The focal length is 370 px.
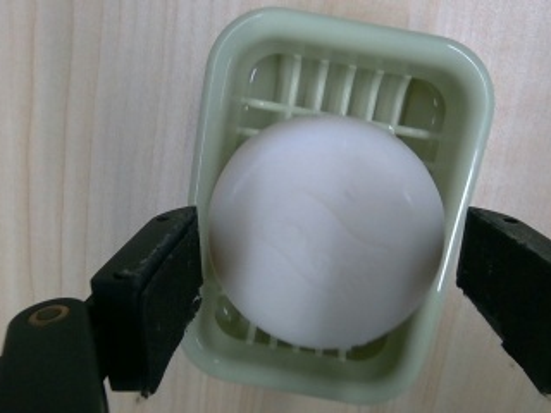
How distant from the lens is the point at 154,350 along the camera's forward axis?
0.072 metres

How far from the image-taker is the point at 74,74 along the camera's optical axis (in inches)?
5.71

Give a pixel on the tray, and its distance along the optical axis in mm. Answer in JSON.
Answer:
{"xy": [226, 110], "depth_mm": 115}

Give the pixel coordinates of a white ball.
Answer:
(326,228)

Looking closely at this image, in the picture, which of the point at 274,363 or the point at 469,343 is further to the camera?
the point at 469,343

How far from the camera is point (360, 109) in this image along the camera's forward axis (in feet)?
0.399

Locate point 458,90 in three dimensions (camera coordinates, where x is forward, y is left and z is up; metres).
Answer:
(0.103, -0.052, 0.033)

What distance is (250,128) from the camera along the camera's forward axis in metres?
0.128

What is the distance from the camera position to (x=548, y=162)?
135 mm

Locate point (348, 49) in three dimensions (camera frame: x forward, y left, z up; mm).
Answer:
(107, -21, 46)

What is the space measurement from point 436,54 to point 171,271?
0.091m

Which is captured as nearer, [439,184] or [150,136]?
[439,184]

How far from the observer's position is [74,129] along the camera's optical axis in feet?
0.492

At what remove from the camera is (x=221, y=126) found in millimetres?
115

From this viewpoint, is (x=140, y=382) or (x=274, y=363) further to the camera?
(x=274, y=363)

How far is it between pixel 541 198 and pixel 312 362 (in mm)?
107

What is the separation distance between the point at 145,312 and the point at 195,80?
0.324 ft

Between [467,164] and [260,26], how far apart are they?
7.1 cm

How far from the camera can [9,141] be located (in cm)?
15.4
